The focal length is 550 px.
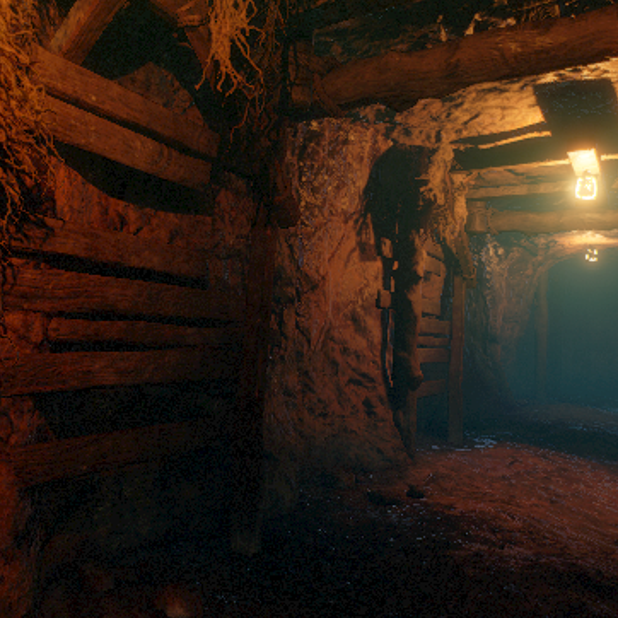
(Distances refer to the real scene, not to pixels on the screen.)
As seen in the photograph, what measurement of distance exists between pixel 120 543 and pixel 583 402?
17.3m

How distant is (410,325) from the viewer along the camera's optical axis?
771 centimetres

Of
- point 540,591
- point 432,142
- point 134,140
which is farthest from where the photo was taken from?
point 432,142

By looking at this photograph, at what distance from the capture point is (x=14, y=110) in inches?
93.0

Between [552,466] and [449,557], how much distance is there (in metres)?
4.60

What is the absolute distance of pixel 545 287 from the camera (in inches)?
707

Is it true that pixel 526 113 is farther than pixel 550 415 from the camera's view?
No

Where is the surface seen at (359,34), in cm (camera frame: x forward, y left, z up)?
(492, -44, 252)

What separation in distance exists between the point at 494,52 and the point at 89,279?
3.16 metres

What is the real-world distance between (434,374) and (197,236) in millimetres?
8204

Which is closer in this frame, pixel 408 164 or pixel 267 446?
pixel 267 446

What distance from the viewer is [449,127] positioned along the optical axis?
7166 mm

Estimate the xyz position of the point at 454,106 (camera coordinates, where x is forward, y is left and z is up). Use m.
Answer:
(6.53, -1.68, 2.41)

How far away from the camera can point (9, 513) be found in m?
2.85

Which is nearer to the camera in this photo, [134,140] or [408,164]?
[134,140]

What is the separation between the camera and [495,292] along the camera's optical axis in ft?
48.8

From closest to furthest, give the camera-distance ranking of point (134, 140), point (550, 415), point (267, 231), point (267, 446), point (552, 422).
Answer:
1. point (134, 140)
2. point (267, 231)
3. point (267, 446)
4. point (552, 422)
5. point (550, 415)

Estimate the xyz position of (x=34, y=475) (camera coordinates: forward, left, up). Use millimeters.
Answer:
(3048, 1588, -950)

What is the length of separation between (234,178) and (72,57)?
6.75ft

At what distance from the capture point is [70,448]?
325 centimetres

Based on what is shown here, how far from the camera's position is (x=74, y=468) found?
329 cm

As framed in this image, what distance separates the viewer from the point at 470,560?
14.2ft

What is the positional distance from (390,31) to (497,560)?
4.35 metres
